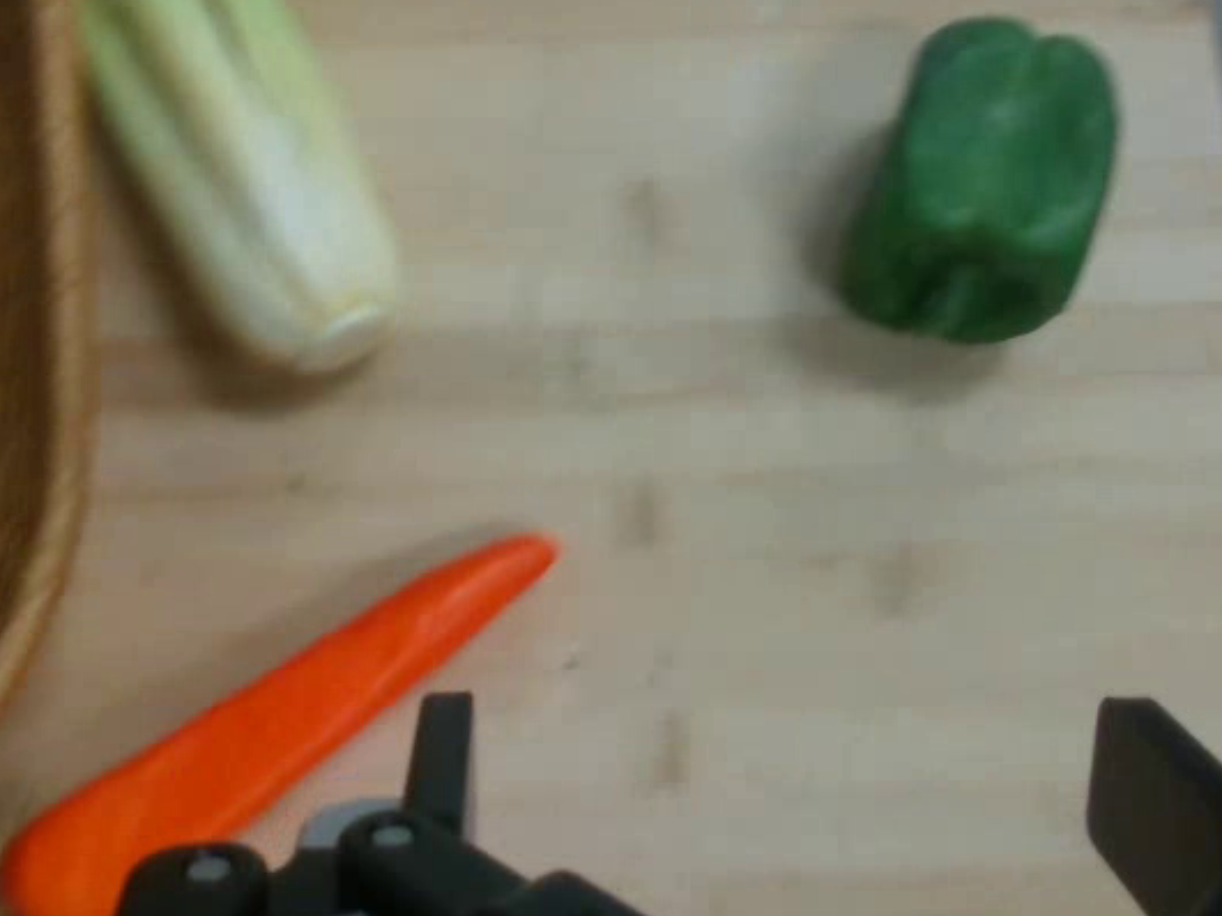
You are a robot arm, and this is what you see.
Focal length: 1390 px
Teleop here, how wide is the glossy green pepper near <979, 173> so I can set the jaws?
It measures about 6.1 centimetres.
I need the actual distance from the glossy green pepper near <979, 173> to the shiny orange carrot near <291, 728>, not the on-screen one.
About 23.5 centimetres apart.
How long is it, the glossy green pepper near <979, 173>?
Somewhere around 9.0 centimetres.
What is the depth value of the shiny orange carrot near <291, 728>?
Somewhere near 36.9 centimetres.
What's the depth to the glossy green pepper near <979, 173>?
The depth is 37.3 centimetres.
